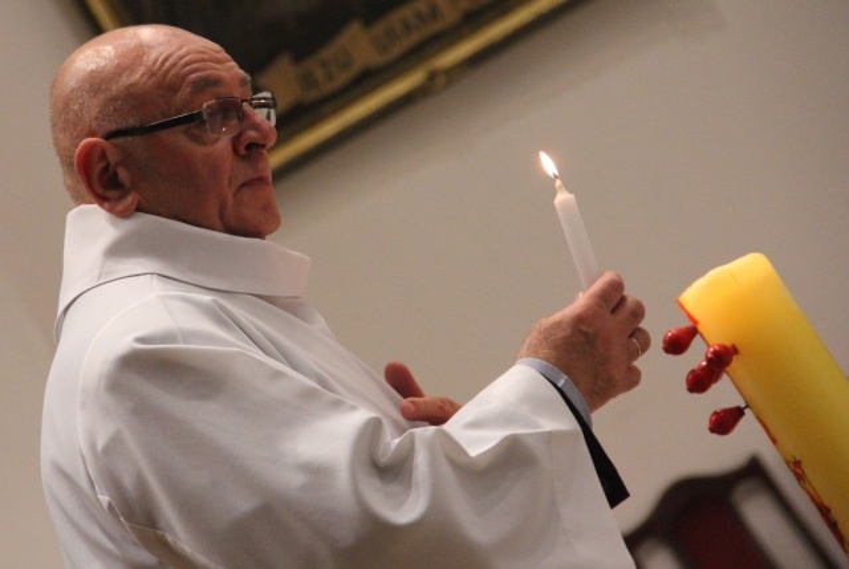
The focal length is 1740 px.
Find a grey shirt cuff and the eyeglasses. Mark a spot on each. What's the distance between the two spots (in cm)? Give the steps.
Grey shirt cuff: pixel (560, 383), depth: about 139.5 cm
Eyeglasses: pixel (212, 117), depth: about 151.8 cm
Gap across the image: about 37.1 cm
Depth gap = 151.8 - 139.5 = 12.3 cm
Total distance = sqrt(gap across the image^2 + depth gap^2) = sqrt(37.1^2 + 12.3^2) = 39.1 cm
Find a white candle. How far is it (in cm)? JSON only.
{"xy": [573, 228], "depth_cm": 134.3}
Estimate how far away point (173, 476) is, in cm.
127.7
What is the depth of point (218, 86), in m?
1.546
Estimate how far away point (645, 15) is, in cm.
202.7
